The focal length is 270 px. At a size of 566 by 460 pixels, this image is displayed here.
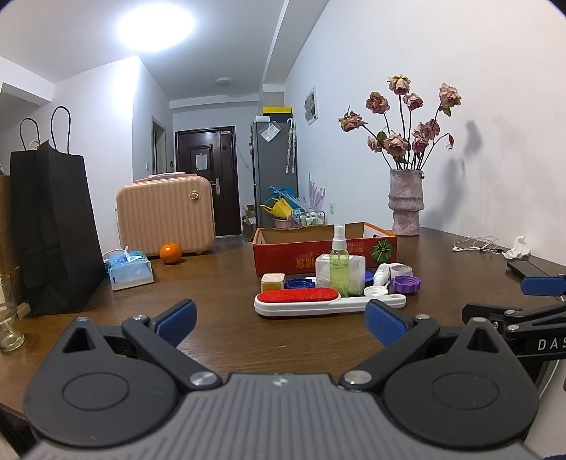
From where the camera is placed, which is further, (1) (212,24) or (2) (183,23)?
(1) (212,24)

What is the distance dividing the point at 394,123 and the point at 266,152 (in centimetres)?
229.9

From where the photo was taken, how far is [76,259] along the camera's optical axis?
0.42m

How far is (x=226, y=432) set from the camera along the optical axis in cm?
3.9

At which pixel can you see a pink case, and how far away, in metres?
(166, 216), 0.738 metres

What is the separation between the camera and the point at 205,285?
0.53 metres

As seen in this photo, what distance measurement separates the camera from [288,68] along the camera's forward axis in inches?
122.88

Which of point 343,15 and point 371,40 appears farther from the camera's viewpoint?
point 343,15

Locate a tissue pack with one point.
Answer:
[130, 270]

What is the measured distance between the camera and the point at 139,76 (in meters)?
2.51

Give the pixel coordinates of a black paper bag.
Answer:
[53, 230]

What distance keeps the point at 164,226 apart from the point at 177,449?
78.7 centimetres

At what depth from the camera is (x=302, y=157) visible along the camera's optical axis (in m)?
3.11

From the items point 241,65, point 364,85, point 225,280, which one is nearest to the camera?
point 225,280

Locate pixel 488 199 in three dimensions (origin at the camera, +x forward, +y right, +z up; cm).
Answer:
(69.2, 70.1, 12.2)

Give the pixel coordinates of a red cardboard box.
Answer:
(314,253)

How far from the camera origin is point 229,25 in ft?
7.07

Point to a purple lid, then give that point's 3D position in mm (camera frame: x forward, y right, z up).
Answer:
(406,284), at (424, 219, -86)

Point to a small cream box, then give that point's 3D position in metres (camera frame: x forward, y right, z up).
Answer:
(273, 281), at (0.457, -0.015, -0.080)

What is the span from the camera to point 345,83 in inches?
66.02

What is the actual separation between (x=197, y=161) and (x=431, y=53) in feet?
15.21

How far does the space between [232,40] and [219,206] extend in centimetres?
313.3

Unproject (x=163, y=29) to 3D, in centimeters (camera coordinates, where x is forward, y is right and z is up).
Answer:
(195.6, -126.3, 218.2)
